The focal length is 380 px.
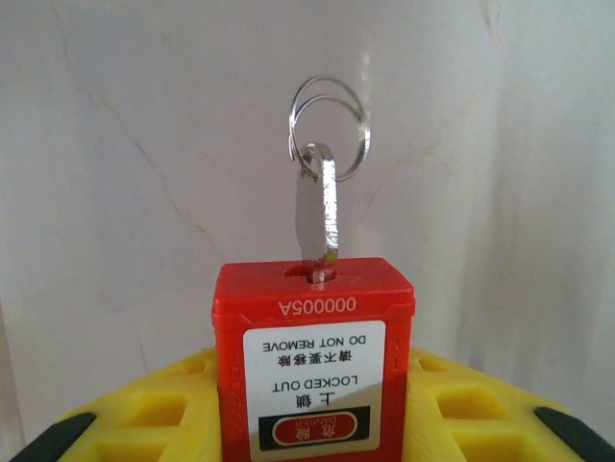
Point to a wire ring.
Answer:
[329, 126]

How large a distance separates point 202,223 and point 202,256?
0.057 ft

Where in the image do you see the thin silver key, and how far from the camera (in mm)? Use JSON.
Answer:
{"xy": [317, 217], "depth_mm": 78}

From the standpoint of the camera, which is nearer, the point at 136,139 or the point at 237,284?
the point at 237,284

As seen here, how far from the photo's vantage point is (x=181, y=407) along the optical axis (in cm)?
7.1

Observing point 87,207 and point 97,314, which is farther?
point 97,314

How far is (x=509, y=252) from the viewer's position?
112mm

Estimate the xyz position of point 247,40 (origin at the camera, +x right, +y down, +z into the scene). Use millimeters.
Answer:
(-25, -78, 155)

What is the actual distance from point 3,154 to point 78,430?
1.232 feet

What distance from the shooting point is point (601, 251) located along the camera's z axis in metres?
0.099

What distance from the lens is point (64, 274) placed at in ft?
0.992

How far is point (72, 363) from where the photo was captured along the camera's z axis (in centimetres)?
32.5

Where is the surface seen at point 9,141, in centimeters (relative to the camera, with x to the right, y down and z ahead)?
(-25.7, -7.6, 32.2)

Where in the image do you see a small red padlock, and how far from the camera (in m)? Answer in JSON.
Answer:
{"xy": [314, 361], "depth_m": 0.071}

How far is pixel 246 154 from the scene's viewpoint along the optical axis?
0.166m

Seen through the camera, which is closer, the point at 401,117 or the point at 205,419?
the point at 205,419

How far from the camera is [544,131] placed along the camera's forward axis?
0.102 metres

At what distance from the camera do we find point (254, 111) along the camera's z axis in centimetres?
15.9

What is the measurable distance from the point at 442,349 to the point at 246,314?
8.8 cm

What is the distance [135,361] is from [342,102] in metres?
0.226
